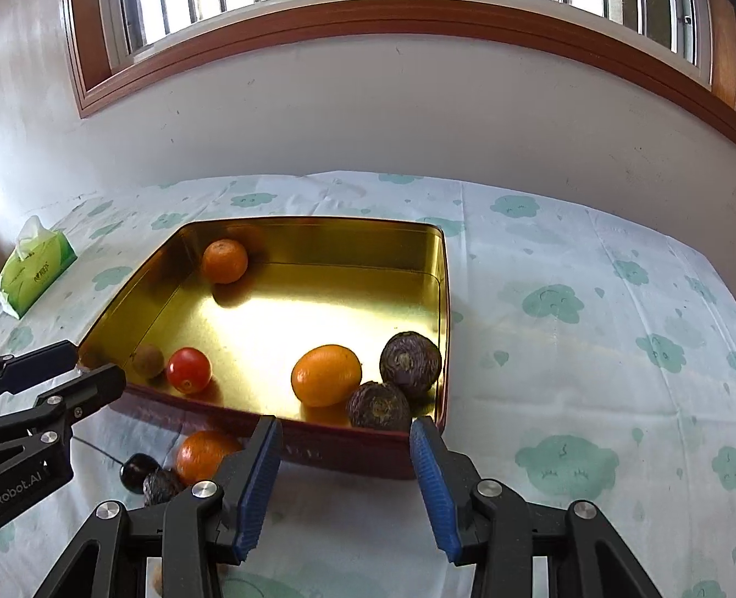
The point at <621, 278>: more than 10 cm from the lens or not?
Yes.
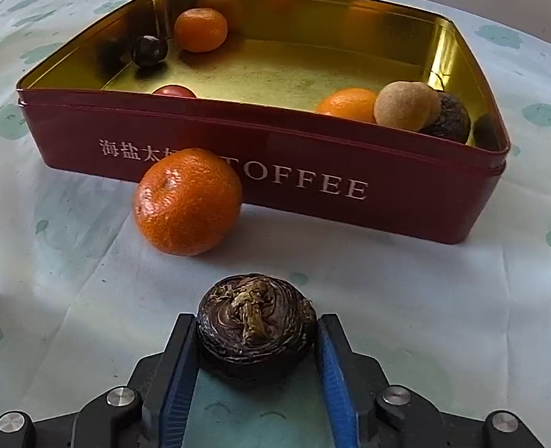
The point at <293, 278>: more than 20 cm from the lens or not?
No.
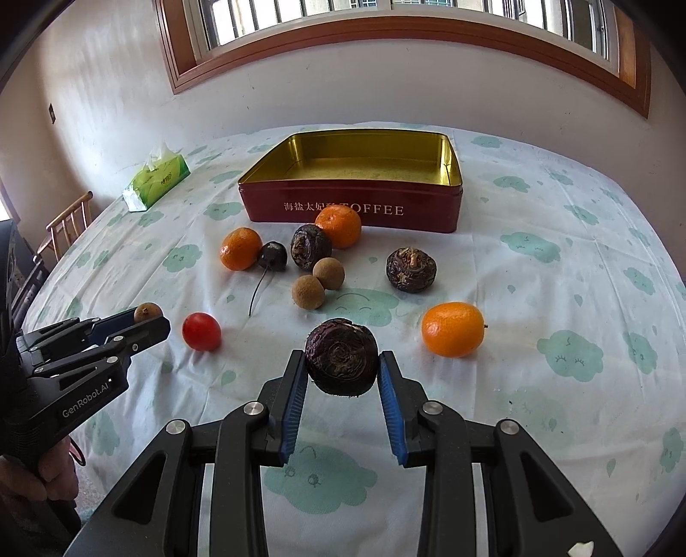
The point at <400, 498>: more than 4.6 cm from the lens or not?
Yes.
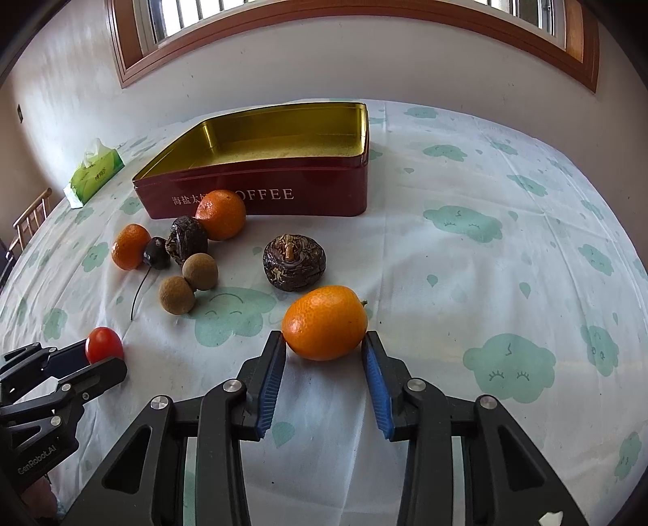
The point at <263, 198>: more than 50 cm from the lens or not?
No.
